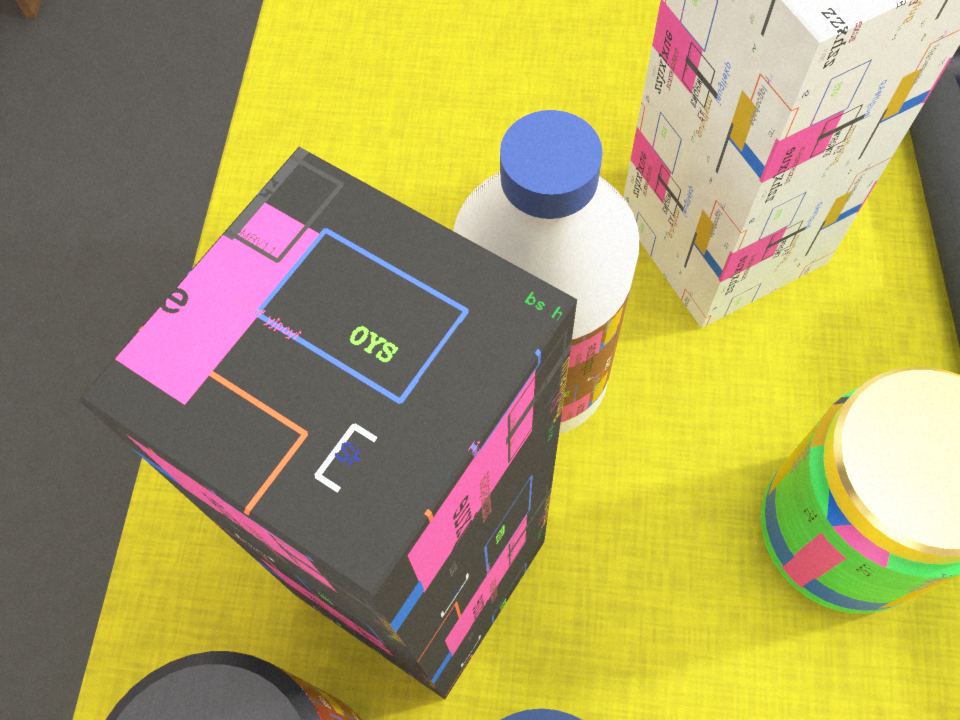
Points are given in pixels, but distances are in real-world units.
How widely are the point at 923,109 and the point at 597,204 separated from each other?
0.24m

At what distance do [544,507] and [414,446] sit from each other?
0.512 ft

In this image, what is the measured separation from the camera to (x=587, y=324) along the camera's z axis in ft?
1.05

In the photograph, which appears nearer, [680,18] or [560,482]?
[680,18]

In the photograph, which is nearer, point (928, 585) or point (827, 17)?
point (827, 17)

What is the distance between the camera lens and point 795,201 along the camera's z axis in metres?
0.36

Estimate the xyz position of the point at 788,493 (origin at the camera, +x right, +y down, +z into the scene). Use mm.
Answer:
(113, 49, 352)

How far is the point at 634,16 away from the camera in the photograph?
51.0 cm

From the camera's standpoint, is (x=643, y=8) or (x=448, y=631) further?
(x=643, y=8)

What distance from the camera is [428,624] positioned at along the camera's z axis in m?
0.25

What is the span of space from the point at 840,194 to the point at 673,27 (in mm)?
99

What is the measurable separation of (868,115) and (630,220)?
3.52 inches

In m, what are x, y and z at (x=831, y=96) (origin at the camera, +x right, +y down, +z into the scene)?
(0.110, -0.082, 0.300)

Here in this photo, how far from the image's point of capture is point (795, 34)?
0.904 feet

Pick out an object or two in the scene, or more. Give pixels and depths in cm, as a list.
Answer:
- jar (872, 495): 30.3 cm

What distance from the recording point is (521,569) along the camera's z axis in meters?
0.37

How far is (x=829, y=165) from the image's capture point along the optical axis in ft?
1.14

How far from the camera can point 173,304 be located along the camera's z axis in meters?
0.20
